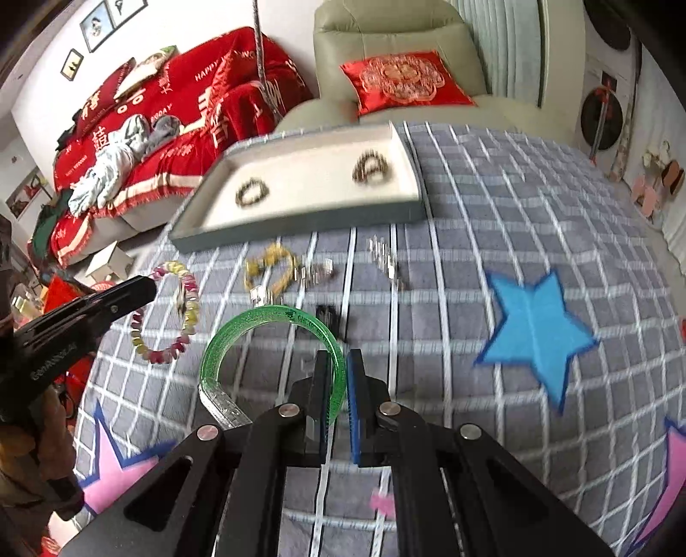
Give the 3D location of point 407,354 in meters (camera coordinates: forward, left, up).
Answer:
(0.178, -0.051, -0.043)

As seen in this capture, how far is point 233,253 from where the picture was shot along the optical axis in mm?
271

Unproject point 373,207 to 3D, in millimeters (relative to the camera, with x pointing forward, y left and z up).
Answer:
(230, -34, 78)

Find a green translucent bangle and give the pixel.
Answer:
(240, 330)

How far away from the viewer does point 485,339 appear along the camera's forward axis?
171mm

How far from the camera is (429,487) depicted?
4.3 cm

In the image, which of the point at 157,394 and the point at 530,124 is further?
the point at 530,124

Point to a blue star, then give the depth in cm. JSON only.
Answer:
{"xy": [536, 334], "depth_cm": 16.1}

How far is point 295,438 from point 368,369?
0.383 feet

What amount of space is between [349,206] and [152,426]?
0.898 feet

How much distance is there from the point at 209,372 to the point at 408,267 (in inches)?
6.77

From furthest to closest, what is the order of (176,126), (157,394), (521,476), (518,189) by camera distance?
(176,126) > (518,189) > (157,394) > (521,476)

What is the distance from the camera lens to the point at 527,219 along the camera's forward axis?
0.739 feet

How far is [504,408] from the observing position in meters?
0.140

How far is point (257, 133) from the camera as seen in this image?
785mm

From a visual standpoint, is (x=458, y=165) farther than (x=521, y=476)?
Yes

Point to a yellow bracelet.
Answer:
(270, 266)

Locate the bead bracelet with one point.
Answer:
(189, 309)

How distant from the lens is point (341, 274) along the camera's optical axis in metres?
0.228

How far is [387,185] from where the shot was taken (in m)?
0.287

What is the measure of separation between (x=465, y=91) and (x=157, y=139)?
1568 mm

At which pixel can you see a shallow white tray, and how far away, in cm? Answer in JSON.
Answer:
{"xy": [300, 227], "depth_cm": 25.5}
